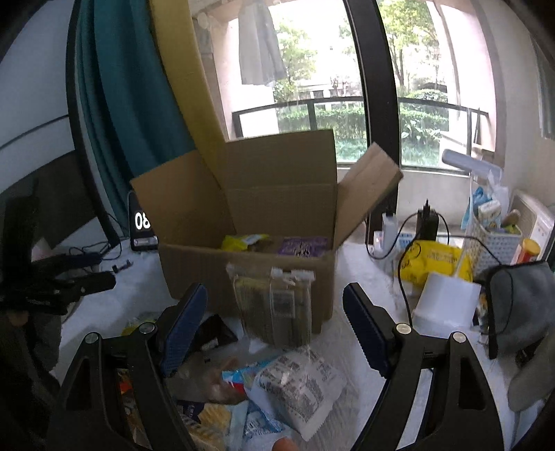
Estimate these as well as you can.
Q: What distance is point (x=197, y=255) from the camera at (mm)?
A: ~280 mm
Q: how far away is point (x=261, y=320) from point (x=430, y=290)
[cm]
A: ~21.9 cm
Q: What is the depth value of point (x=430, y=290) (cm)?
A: ~21.0 cm
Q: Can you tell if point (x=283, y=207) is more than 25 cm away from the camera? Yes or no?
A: yes
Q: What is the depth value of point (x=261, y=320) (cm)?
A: ~24.1 cm
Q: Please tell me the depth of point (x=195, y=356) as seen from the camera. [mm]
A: ~236 mm
